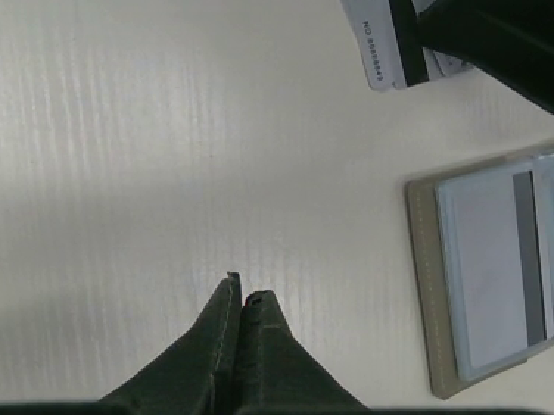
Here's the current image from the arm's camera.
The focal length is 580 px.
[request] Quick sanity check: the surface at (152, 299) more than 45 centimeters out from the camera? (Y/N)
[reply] N.
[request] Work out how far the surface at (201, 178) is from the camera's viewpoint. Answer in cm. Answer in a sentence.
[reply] In camera coordinates, the surface at (201, 178) has a depth of 21.4 centimeters.
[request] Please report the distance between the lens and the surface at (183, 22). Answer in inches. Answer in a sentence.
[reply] The range from the camera to the surface at (183, 22) is 8.3 inches.
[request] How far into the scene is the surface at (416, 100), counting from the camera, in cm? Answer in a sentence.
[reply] From the viewpoint of this photo, the surface at (416, 100) is 25.4 centimeters away.
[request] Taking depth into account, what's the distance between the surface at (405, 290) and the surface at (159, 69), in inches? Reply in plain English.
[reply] Straight-line distance, the surface at (405, 290) to the surface at (159, 69): 5.5 inches.
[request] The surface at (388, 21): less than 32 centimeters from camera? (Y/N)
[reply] Y.
